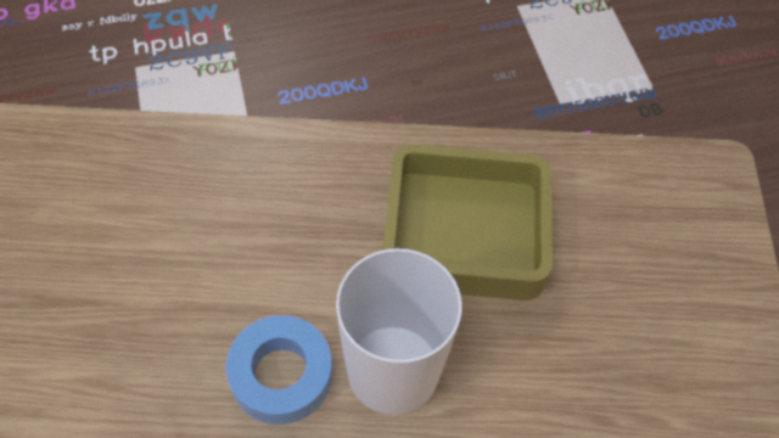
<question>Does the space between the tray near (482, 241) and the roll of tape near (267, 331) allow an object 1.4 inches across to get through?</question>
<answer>yes</answer>
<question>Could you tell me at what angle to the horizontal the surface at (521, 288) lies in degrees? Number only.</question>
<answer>90</answer>
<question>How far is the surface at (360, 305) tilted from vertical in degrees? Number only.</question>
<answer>3</answer>
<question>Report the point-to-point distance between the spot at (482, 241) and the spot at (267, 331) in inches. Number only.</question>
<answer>6.0</answer>
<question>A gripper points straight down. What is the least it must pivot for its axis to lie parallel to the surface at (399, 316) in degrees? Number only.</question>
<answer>3</answer>
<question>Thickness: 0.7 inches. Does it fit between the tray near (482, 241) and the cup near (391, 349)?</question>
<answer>yes</answer>
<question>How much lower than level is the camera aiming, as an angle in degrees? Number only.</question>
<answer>59</answer>
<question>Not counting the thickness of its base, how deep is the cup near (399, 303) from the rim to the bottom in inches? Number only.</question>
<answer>3.5</answer>
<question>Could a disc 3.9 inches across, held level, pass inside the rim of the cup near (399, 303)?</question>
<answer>no</answer>
